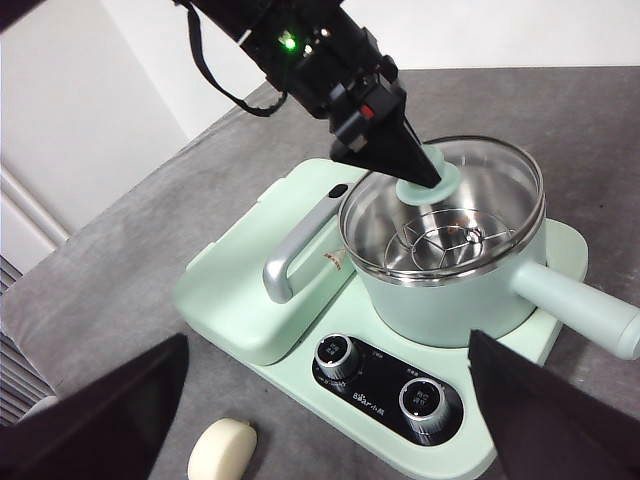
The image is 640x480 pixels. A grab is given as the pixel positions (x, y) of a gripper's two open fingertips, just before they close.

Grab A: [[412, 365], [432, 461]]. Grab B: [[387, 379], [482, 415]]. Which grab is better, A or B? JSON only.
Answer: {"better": "B", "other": "blocked"}

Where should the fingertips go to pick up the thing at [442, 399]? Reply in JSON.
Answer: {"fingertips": [[395, 420], [461, 396]]}

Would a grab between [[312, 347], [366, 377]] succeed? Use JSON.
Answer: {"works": true}

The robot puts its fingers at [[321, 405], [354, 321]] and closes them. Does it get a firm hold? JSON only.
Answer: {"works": false, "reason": "blocked"}

